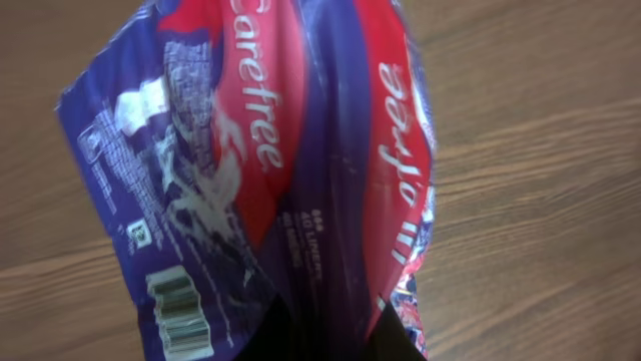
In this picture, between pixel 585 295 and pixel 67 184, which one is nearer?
pixel 67 184

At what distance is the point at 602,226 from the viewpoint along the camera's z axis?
12.51 inches

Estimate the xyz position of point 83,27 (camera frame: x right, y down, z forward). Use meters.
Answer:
(-0.190, -0.123, 0.257)

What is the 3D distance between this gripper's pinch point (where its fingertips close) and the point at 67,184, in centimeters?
26.6

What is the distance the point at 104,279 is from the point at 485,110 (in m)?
0.36

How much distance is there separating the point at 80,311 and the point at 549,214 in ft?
1.40

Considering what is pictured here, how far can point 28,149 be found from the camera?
256 millimetres

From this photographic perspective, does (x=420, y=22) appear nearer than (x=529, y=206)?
Yes

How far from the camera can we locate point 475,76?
295mm

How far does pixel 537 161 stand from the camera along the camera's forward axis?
1.005 feet

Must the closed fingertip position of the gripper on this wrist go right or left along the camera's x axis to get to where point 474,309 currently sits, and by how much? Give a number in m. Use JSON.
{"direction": "right", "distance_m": 0.145}

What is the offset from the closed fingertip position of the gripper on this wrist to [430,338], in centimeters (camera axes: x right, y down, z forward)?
(10.2, 11.4, 20.8)

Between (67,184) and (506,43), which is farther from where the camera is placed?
(506,43)

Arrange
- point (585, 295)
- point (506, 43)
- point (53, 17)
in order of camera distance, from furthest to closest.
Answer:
point (585, 295)
point (506, 43)
point (53, 17)

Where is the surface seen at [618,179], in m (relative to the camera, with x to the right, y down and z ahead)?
(0.292, -0.001, 0.317)

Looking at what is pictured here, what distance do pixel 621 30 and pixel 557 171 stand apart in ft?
0.49

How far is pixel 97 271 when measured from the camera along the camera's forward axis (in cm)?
26.6

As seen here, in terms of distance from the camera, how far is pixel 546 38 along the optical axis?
0.30 metres

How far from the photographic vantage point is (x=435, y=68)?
11.45 inches

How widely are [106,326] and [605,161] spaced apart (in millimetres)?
480

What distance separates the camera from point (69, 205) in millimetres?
262

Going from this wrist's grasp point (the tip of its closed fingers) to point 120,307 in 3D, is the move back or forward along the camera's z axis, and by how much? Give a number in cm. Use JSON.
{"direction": "forward", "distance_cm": 17.5}

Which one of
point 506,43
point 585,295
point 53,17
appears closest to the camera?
point 53,17

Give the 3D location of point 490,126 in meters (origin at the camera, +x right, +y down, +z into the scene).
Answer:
(0.155, -0.050, 0.299)

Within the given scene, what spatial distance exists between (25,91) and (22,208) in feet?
0.30

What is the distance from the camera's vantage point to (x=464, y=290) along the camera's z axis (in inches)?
11.98

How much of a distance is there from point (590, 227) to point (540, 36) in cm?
19.0
